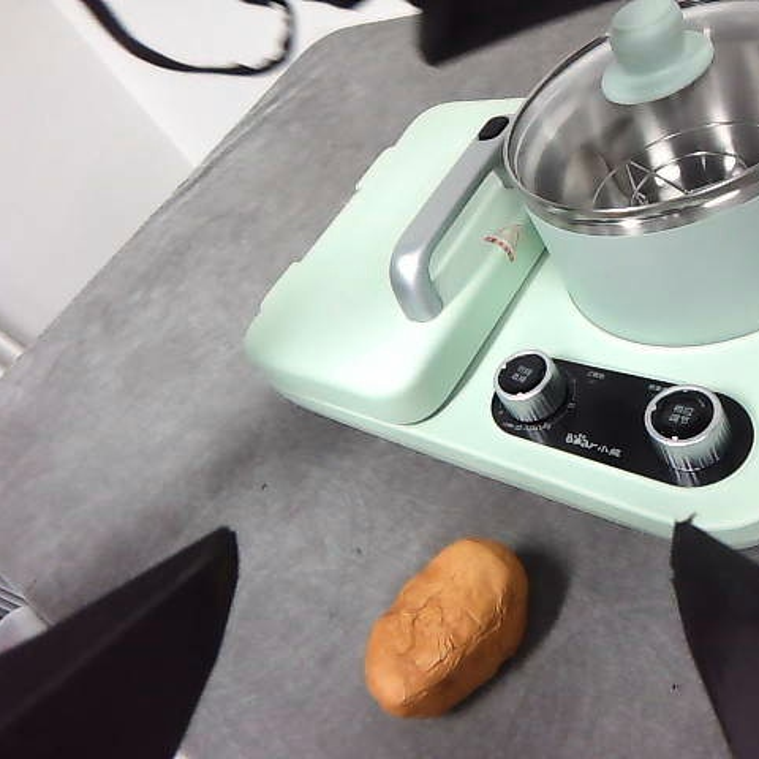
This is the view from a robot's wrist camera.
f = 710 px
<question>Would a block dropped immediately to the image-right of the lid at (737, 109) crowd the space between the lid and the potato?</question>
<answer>no</answer>
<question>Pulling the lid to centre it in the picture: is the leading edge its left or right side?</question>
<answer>left</answer>
